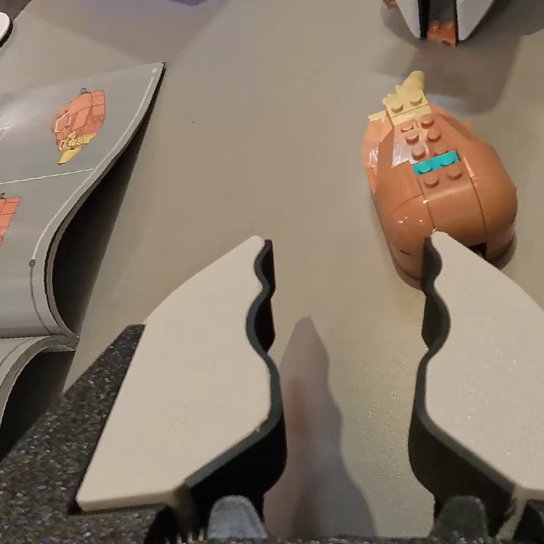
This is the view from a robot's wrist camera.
Compute the depth of the point at (22, 504) in camera coordinates. Don't use digits.
Answer: Sixty-eight millimetres.
which is nearer, the point at (166, 130) or the point at (421, 193)
Answer: The point at (421, 193).
what is distance of the point at (75, 110) to the camera
Don't use digits.
Answer: Two hundred ninety-nine millimetres.
